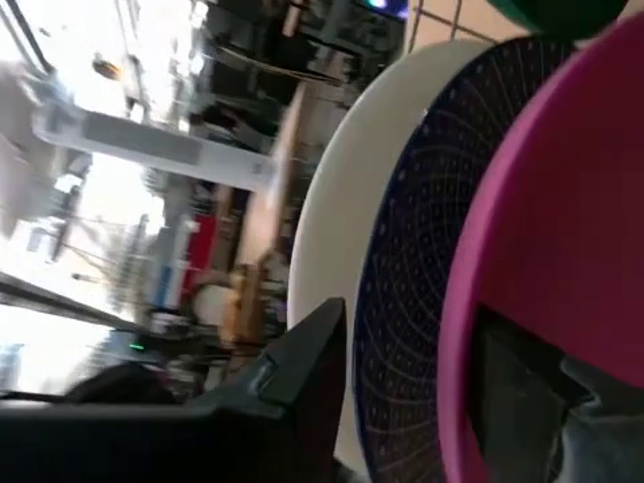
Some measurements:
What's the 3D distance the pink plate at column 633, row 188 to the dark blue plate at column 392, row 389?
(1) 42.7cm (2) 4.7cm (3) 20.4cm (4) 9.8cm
4
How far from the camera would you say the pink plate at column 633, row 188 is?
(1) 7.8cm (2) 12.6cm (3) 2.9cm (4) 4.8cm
2
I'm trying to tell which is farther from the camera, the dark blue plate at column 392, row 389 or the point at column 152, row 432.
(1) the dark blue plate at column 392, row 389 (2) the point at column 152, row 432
1
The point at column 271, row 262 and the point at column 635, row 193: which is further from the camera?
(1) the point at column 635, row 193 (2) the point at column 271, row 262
2
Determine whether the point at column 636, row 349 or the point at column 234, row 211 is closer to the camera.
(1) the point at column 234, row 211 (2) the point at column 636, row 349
2
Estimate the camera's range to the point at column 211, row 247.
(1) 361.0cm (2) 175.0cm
1
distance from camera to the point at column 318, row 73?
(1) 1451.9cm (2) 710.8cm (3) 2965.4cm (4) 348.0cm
4
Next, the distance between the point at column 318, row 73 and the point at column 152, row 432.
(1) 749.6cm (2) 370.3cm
2
